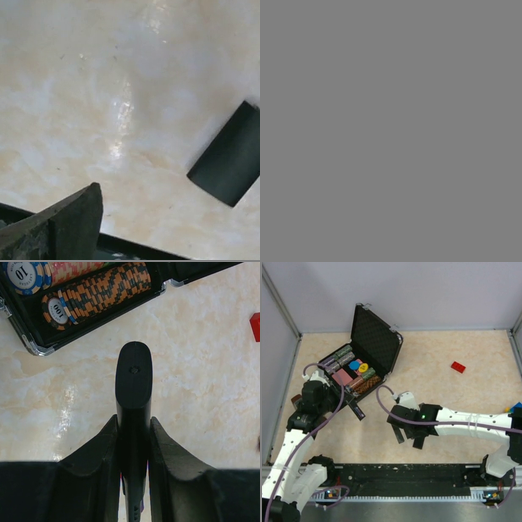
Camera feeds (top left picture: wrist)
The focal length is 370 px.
Input: Please report the distance between the lens and point (215, 171). Measure in centimeters. Number only.
Output: 23.2
Input: Point (41, 193) further away than point (248, 55)?
Output: yes
Input: At what distance from the camera does point (98, 138) appear? Measure in centimeters. Number only.
Output: 24.3
Input: Can you measure point (228, 151) to point (40, 22)? Measure in centimeters. Number only.
Output: 13.4
Input: How far is point (40, 22) from me, looking through this camera? Measure in centimeters. Number only.
Output: 22.6
Input: the camera and point (228, 151) more than 50cm apart?
Output: no
Input: please estimate depth for point (203, 113)
Measure in centimeters. Number only.
Output: 22.6
